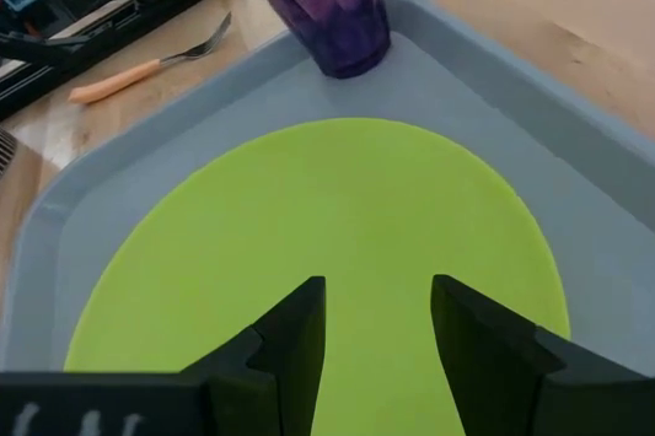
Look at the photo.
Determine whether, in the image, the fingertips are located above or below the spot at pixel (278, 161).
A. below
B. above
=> A
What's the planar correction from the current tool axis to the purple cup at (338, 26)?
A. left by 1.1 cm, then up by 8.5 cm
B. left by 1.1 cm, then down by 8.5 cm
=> A
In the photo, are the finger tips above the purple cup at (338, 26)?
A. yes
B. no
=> B
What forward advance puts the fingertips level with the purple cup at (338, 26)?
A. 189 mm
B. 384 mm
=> A
